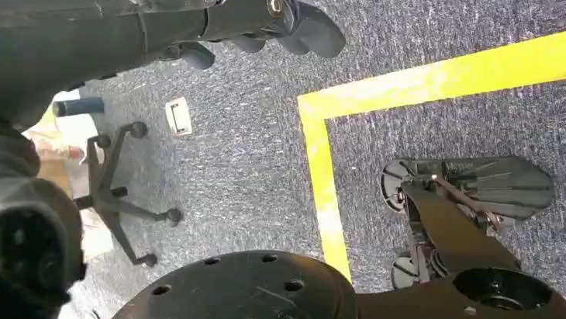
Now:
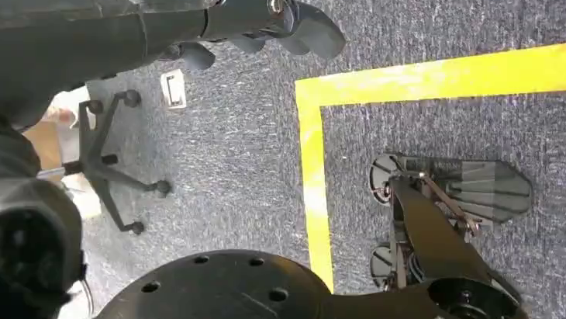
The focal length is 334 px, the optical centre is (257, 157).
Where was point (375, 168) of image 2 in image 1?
[386, 176]
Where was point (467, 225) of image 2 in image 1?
[488, 219]
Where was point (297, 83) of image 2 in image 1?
[299, 98]
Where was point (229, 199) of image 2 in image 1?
[240, 221]
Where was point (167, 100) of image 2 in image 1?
[172, 128]
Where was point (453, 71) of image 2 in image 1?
[453, 70]
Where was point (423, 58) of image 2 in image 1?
[422, 61]
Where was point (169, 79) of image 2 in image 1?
[173, 107]
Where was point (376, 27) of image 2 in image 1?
[372, 36]
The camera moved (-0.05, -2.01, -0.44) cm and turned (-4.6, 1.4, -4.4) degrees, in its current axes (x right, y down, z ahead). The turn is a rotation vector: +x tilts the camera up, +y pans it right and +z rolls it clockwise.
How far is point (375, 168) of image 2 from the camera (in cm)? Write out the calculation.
In image 1: (386, 176)
Lens distortion: small
Corrected for the turn = (386, 176) rotated by (4.6, -1.4, 4.4) degrees = (376, 159)
Shift in y = 159 - 168 = -9 px, too small to triangulate
Depth by eye: about 67.0 cm
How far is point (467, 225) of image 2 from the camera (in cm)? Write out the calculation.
In image 1: (488, 219)
Lens distortion: small
Corrected for the turn = (488, 219) rotated by (4.6, -1.4, 4.4) degrees = (469, 207)
Shift in y = 207 - 225 = -18 px
Pixels from centre = 207 - 157 = 50 px
Depth = (focal length * move down - pixels from centre * move ahead) / shift = (334 * (-2.01) - 50 * (-0.44)) / (-18) = (-671.34 - (-22)) / (-18) = -649.34 / (-18) = 36.1 cm
